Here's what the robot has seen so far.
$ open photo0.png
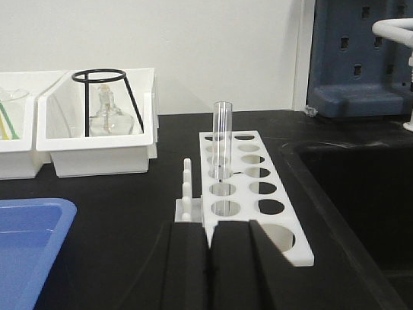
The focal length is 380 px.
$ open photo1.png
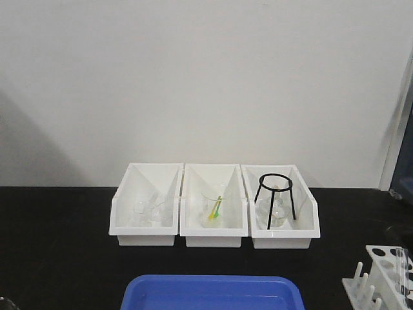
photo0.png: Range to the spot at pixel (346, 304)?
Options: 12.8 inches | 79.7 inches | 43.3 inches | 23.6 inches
12.8 inches
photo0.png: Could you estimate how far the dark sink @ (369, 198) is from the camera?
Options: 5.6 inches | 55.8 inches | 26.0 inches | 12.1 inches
26.0 inches
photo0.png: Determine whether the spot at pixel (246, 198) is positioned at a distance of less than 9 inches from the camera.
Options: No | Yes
No
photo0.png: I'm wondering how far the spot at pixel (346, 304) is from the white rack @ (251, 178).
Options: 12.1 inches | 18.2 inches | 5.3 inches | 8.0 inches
5.3 inches
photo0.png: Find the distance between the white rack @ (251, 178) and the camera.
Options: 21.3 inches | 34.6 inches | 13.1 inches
13.1 inches
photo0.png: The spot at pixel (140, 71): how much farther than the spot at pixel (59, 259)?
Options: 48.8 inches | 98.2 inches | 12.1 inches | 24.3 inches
12.1 inches
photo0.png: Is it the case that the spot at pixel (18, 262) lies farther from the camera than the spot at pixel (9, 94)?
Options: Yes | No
No
